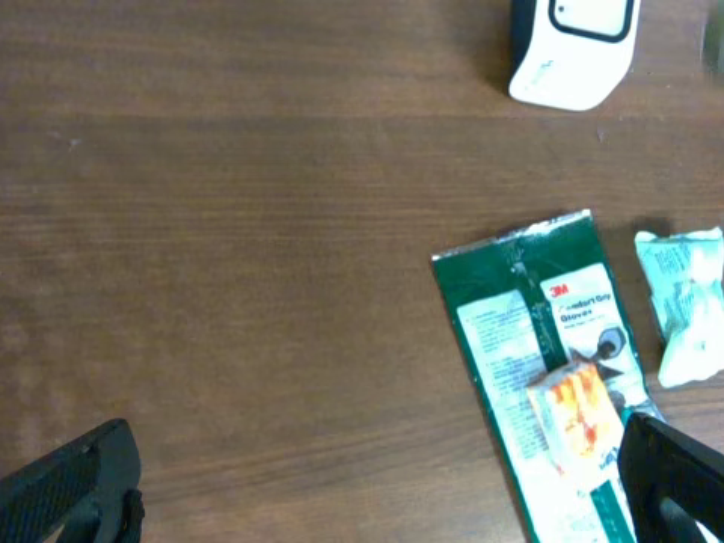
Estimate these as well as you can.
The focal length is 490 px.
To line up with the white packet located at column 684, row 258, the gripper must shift right.
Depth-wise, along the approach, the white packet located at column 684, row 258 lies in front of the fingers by 27.8 centimeters.
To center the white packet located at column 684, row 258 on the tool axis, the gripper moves 23.7 centimeters to the right and 8.6 centimeters down.
